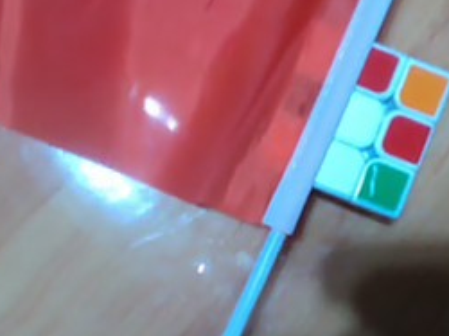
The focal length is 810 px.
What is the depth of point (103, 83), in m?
0.33
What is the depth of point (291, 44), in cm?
29.5
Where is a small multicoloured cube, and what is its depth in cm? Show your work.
Location: (397, 103)
Edge pixels: (355, 204), (414, 60)
Apparent size = √((414 - 355)² + (204 - 60)²) = 156 px
Physical size ≈ 5.5 cm
Depth = focal length · physical size / apparent size = 810 · 5.5 / 156 = 28.6 cm
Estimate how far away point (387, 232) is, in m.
0.34
